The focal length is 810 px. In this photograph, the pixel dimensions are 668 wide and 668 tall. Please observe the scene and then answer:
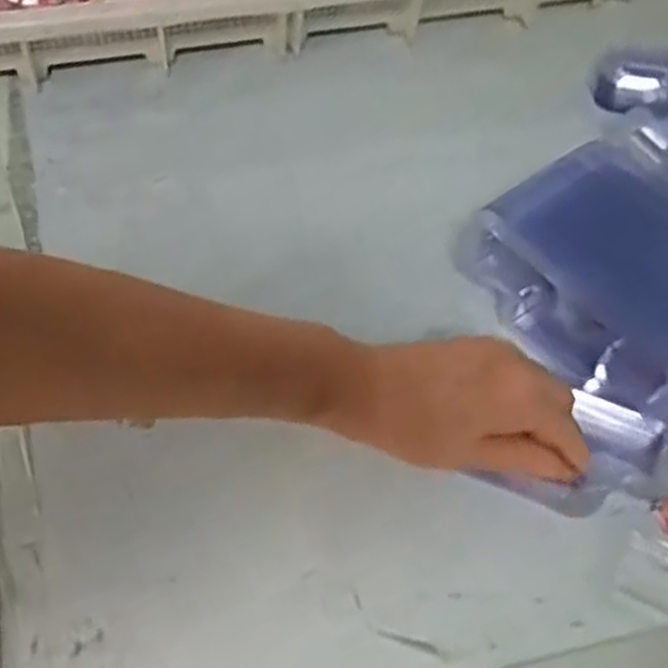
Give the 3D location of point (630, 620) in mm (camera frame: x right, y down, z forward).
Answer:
(135, 132, 402)

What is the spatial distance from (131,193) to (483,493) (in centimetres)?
30.2

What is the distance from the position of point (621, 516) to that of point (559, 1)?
464 mm

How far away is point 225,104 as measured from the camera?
592 millimetres

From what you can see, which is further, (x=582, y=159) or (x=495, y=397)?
(x=582, y=159)

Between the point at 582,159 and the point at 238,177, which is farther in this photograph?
the point at 238,177

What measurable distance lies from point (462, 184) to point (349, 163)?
0.082m

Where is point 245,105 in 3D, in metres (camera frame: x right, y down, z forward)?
(-0.066, -0.168, 0.586)

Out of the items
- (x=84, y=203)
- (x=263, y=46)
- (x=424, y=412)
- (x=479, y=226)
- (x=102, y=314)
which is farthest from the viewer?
(x=263, y=46)

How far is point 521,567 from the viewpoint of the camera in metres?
0.407

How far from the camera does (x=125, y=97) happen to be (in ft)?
1.998

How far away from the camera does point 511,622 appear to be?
1.287ft

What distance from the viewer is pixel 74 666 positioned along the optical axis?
0.365 m

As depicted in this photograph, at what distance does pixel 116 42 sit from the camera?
618 millimetres

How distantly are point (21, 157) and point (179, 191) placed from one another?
131mm

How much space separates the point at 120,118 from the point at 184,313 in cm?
33.8

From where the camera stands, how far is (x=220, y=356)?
0.324 metres

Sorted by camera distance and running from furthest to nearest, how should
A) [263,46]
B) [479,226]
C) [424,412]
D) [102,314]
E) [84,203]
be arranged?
[263,46], [84,203], [479,226], [424,412], [102,314]

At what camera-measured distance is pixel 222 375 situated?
32.9 centimetres

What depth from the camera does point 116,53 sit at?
0.629 meters

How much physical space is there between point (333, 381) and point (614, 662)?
183 millimetres

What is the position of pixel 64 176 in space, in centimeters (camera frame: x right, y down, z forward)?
(-19.2, -11.3, 55.7)

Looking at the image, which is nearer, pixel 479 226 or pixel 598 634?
pixel 598 634
